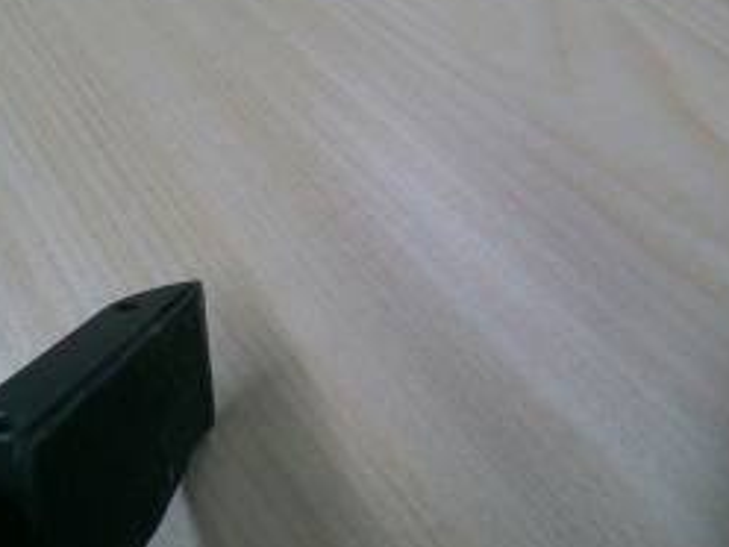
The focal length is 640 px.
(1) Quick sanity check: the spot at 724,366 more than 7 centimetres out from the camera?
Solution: yes
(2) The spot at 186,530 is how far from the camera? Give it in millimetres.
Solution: The spot at 186,530 sits about 95 millimetres away.
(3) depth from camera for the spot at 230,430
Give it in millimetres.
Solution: Roughly 101 millimetres from the viewpoint.
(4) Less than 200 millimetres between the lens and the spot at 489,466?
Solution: yes
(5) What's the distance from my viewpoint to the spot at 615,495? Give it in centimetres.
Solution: 8.9 centimetres.
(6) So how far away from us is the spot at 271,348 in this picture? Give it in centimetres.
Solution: The camera is 10.6 centimetres from the spot at 271,348.
